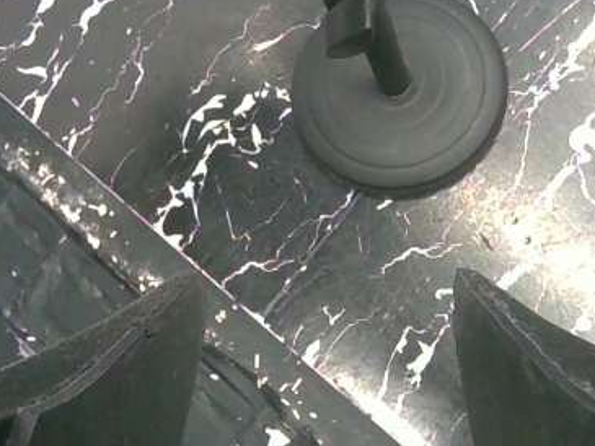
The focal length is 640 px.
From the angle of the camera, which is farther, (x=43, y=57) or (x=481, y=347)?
(x=43, y=57)

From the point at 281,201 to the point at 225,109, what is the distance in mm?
64

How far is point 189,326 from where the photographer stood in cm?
13.7

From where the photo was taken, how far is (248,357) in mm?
354

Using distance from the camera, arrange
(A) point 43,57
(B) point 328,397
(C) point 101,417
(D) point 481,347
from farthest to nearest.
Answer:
(A) point 43,57, (B) point 328,397, (D) point 481,347, (C) point 101,417

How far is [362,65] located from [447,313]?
0.457 feet

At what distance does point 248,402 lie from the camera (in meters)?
0.344

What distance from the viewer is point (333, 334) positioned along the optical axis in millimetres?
333

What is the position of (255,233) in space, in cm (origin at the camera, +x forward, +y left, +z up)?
(35.3, 2.3, -0.6)

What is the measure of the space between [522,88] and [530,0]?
1.97 inches

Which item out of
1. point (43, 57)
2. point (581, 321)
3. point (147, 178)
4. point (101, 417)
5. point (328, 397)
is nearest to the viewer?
point (101, 417)

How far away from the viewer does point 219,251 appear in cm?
35.7

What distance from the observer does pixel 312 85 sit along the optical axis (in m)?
0.354

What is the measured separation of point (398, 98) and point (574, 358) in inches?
10.22

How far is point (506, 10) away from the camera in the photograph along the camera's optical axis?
336 millimetres

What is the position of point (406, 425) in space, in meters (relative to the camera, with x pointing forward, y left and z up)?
(0.317, -0.054, -0.100)

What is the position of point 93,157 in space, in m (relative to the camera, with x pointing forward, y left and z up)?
(0.387, 0.121, 0.040)

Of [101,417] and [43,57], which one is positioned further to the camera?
[43,57]

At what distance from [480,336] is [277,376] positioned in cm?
23.7

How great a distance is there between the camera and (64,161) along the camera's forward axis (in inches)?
15.62

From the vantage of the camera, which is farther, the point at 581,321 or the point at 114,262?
the point at 114,262

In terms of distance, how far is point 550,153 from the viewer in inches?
12.53

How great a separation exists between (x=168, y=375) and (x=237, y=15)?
0.977 feet
